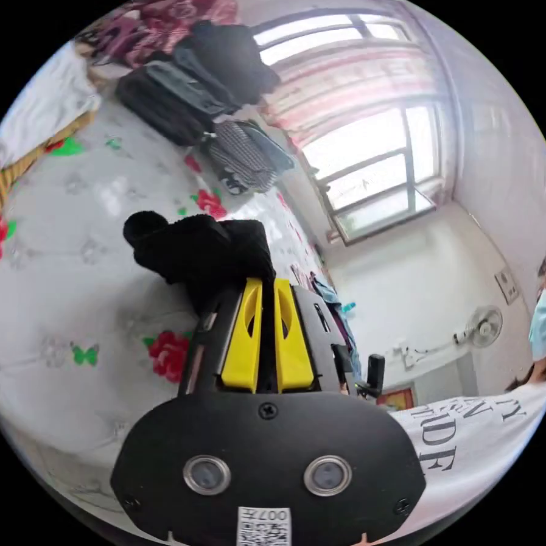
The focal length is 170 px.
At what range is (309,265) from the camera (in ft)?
4.937

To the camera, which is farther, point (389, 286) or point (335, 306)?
point (389, 286)

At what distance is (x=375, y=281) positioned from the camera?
2098 millimetres

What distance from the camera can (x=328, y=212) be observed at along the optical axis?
7.852ft

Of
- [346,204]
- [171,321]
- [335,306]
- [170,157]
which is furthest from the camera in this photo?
[346,204]

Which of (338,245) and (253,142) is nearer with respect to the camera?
(253,142)

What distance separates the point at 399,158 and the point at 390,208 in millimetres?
811

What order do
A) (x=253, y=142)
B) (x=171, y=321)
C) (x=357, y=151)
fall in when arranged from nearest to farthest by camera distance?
(x=171, y=321) → (x=253, y=142) → (x=357, y=151)

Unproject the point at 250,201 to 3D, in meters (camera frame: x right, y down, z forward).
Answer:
(-0.112, -0.358, 0.811)

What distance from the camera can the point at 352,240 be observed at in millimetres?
2135

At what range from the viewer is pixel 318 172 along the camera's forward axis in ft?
6.670

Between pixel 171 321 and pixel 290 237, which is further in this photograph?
pixel 290 237

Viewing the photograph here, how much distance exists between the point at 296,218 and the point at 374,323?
1.634 meters

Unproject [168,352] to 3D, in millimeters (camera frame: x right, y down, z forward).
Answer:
(-151, 113, 204)

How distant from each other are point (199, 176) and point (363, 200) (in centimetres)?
252.4

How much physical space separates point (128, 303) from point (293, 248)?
111.5 centimetres

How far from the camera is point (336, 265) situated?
99.73 inches

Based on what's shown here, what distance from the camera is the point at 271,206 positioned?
3.815 ft

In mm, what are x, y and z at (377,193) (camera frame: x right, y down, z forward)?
(1573, -1209, 2148)

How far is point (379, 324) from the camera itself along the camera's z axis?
1.839 m

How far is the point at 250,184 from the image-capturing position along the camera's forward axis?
589mm

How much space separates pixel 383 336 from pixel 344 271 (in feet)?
3.564

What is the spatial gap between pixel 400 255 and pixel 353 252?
2.339ft
